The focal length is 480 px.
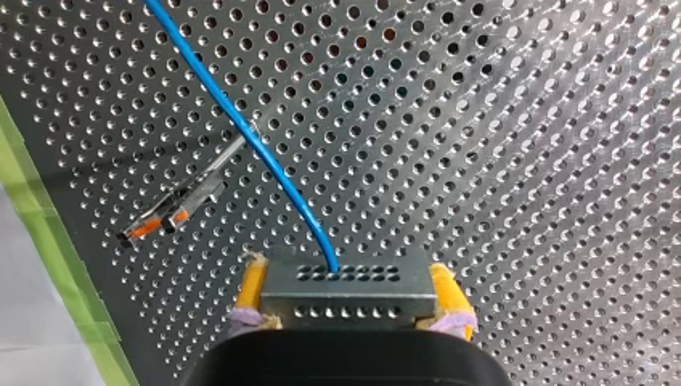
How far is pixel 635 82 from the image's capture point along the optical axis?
0.327 meters

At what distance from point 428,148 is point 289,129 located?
106mm

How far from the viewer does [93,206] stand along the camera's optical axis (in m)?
0.426

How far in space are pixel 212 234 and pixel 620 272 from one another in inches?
13.38

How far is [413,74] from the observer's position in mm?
346

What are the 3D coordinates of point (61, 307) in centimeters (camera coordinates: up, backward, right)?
(-10.2, -48.7, -28.1)

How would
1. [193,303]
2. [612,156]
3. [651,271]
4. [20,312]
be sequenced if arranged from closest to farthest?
1. [612,156]
2. [651,271]
3. [193,303]
4. [20,312]

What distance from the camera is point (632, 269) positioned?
0.387 m

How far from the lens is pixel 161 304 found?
0.466 meters

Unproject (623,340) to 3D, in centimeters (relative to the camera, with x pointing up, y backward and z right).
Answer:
(-11.5, -41.8, 24.2)

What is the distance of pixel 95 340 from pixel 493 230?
408 millimetres

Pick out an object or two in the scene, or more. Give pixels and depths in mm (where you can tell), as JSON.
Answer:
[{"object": "clip post", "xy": [188, 198], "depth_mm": 240}, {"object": "connector", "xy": [347, 283]}, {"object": "worktop", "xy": [522, 161], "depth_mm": 361}, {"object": "blue cable", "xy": [246, 127]}]

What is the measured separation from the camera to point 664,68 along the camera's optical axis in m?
0.320

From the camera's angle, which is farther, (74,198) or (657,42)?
(74,198)

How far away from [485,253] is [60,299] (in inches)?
16.17

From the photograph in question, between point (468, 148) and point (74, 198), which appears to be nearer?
point (468, 148)

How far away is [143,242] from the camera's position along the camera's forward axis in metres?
0.437

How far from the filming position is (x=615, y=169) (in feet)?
1.162
